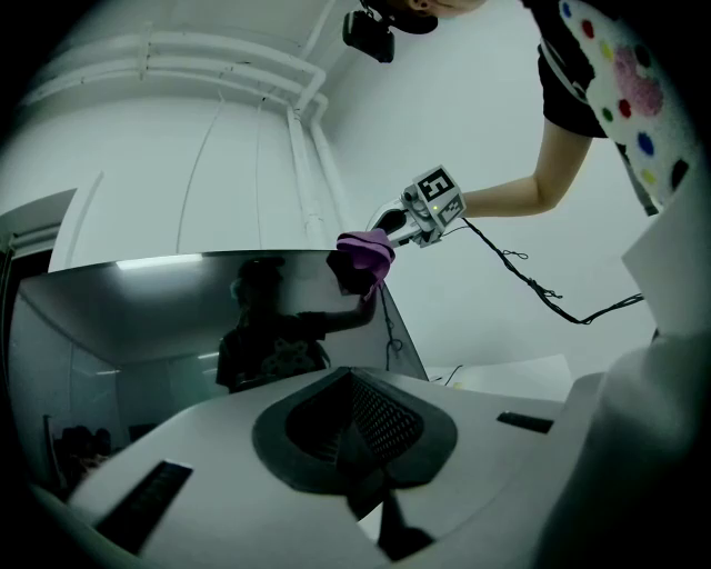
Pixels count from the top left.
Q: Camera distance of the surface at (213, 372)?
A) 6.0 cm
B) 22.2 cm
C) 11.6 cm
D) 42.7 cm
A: C
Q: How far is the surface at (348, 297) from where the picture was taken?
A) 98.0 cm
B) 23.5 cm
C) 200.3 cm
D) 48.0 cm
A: B
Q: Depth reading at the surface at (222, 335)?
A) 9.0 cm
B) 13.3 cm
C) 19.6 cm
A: B
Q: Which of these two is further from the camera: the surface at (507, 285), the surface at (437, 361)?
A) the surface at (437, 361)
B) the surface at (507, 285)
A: A
